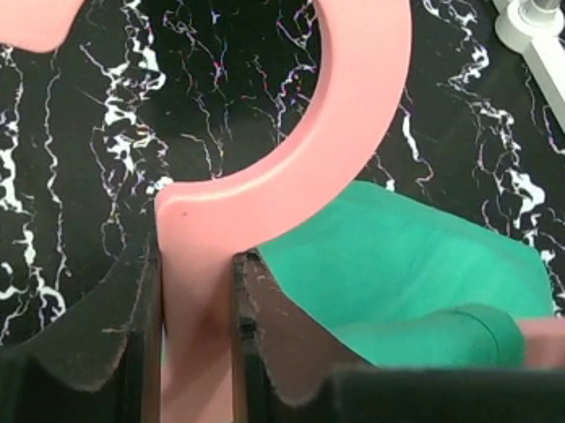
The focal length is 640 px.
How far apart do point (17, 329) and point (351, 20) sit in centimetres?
41.9

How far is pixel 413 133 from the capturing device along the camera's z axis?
1.927ft

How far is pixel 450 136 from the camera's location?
1.941 ft

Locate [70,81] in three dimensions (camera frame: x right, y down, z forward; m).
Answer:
(-0.194, -0.119, 0.557)

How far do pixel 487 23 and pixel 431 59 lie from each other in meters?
0.085

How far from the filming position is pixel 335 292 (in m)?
0.425

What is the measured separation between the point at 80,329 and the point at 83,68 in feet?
1.713

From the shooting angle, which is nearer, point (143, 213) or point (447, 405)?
point (447, 405)

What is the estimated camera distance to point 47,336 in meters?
0.088

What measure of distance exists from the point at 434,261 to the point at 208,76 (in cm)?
26.8

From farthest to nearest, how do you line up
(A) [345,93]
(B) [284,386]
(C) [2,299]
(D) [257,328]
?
(C) [2,299] > (A) [345,93] > (D) [257,328] > (B) [284,386]

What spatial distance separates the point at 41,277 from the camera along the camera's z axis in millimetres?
473

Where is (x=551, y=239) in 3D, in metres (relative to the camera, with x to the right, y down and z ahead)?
(0.224, 0.022, 0.560)

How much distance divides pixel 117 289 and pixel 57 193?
42.9 cm

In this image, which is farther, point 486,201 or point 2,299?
point 486,201

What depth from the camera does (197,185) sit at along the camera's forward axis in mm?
126

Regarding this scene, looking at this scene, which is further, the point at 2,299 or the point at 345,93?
the point at 2,299

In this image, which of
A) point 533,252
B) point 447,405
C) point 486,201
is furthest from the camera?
point 486,201

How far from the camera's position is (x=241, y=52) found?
1.970 feet

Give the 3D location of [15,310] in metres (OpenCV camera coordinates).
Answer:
(-0.200, 0.075, 0.460)

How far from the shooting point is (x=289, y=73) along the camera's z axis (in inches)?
23.54

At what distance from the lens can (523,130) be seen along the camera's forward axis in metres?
0.608

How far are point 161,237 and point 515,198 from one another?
1.644 ft
